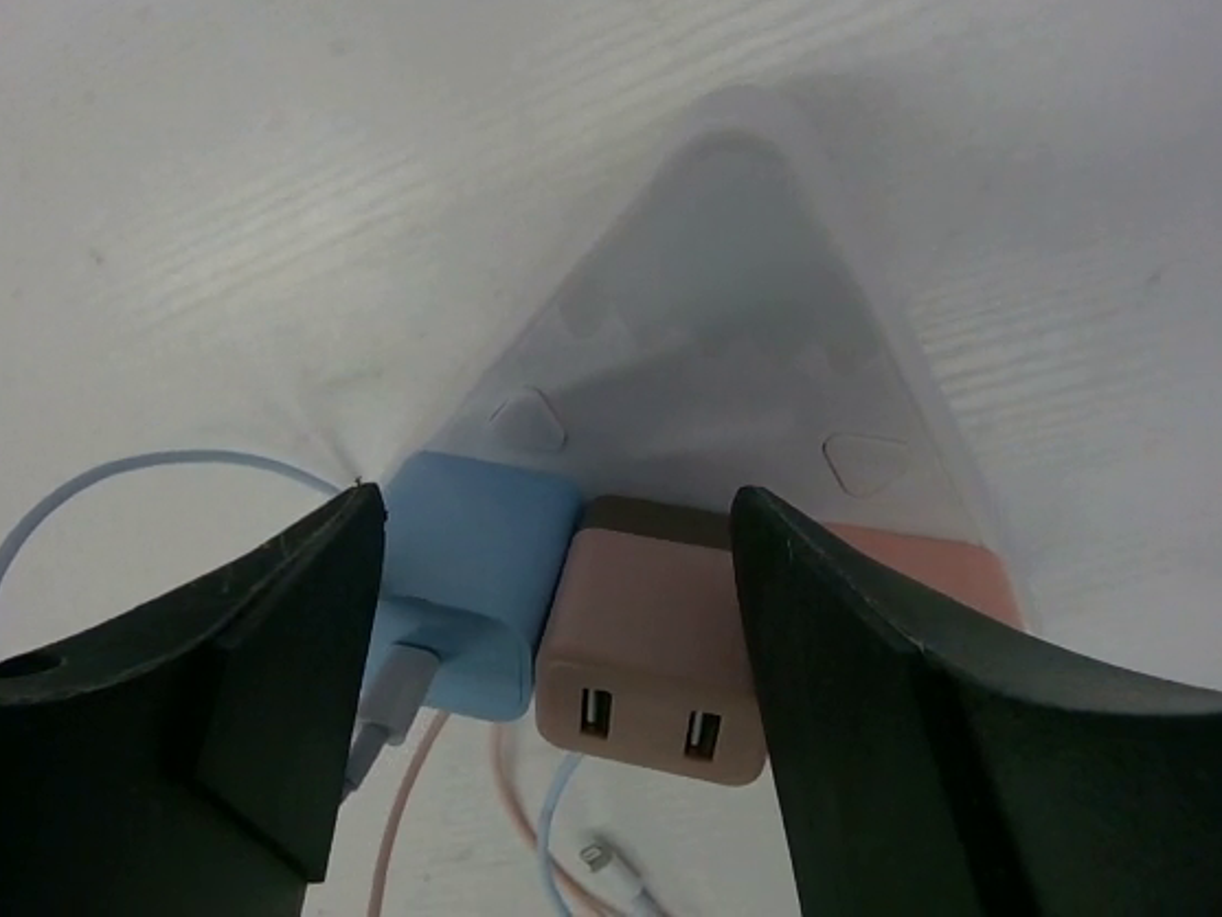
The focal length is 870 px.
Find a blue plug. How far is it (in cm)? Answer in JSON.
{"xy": [481, 531], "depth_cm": 16.8}
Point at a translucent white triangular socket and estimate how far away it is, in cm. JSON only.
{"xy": [725, 347], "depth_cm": 20.0}
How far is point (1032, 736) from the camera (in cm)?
5.4
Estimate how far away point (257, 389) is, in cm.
23.0
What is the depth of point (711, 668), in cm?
14.4
